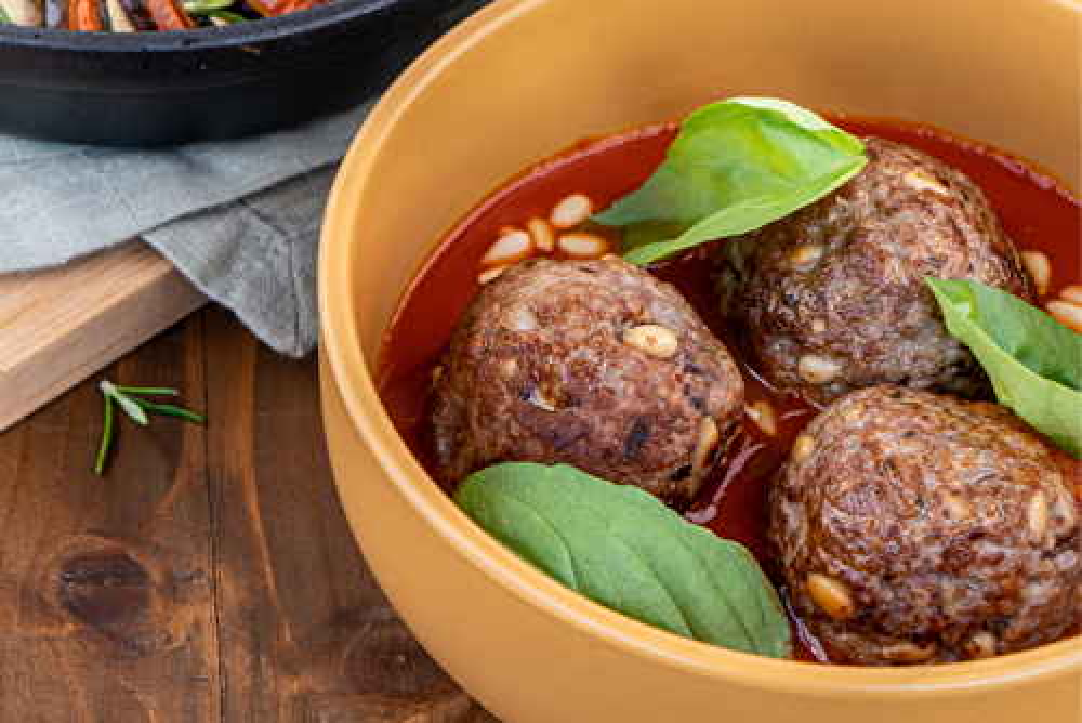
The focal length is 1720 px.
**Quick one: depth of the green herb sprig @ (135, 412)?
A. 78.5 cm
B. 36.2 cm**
B

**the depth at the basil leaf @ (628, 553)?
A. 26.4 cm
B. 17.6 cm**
A

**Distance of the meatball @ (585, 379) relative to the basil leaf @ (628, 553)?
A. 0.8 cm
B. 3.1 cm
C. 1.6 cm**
B

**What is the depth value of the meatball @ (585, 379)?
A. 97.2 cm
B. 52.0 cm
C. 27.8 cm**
C

